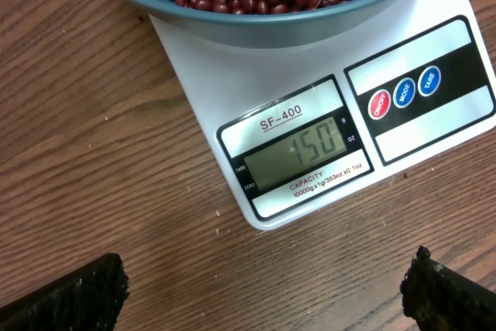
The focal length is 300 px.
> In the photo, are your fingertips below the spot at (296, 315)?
Nope.
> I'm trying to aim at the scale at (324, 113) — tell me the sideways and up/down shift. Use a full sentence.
To point right at the scale at (324, 113), I need to shift 2.8 cm right and 2.8 cm up.
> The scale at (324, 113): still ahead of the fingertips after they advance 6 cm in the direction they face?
yep
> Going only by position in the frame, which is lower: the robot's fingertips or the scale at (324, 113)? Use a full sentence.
The robot's fingertips are lower in the frame.
